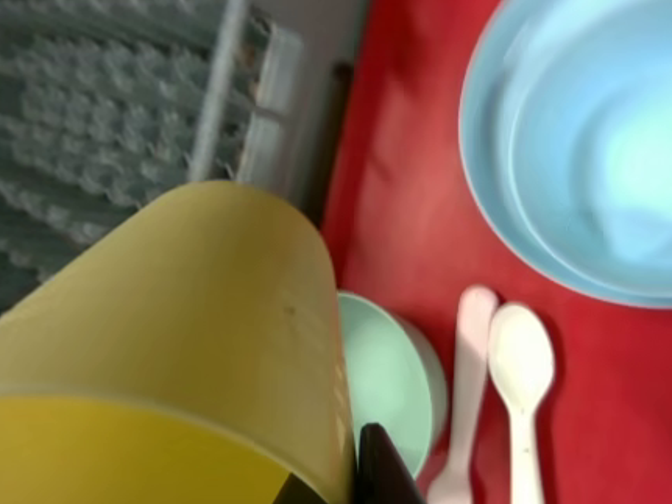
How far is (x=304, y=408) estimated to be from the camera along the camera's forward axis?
69 mm

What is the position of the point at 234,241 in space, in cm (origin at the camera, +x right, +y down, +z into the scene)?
(-2.0, -0.2, 9.9)

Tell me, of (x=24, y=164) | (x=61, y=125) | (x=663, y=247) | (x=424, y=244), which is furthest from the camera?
(x=24, y=164)

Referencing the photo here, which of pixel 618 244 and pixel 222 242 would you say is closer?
pixel 222 242

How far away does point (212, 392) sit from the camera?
62 mm

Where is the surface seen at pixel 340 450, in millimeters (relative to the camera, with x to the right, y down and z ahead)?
(1, 29, 73)

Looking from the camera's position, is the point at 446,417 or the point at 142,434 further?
the point at 446,417

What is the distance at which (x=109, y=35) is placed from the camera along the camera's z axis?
0.461 meters

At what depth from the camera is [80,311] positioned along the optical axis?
2.78 inches

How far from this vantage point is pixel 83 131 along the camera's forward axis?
1.619 ft

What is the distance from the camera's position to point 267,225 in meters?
0.112

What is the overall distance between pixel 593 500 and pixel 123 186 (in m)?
0.413

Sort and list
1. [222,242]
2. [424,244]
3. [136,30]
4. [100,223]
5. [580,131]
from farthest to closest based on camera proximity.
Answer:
[100,223] → [136,30] → [424,244] → [580,131] → [222,242]

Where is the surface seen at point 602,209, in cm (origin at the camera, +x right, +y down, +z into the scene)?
(12.9, -2.0, 24.1)

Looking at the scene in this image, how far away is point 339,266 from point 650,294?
7.11 inches

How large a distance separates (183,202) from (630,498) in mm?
243

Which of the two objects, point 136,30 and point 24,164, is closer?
point 136,30

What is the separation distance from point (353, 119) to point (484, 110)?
0.088 meters

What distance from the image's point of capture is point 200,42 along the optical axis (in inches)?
14.91

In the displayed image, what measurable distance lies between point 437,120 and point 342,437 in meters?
0.256

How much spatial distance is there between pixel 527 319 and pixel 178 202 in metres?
0.197

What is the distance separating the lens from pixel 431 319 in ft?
0.969

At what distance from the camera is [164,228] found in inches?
3.87
